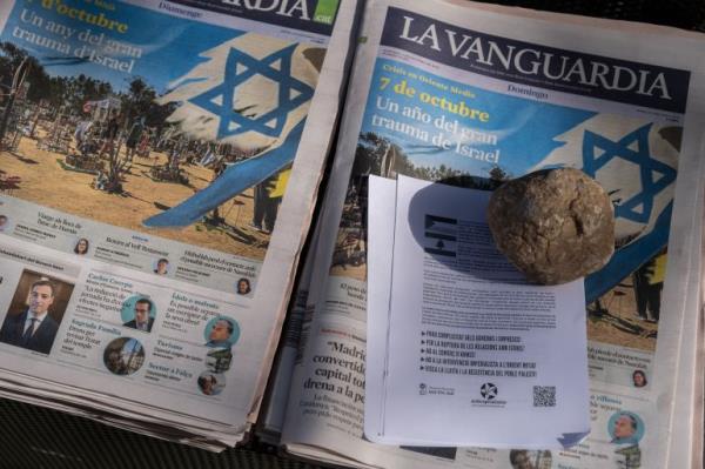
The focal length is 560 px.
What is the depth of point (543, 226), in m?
0.582
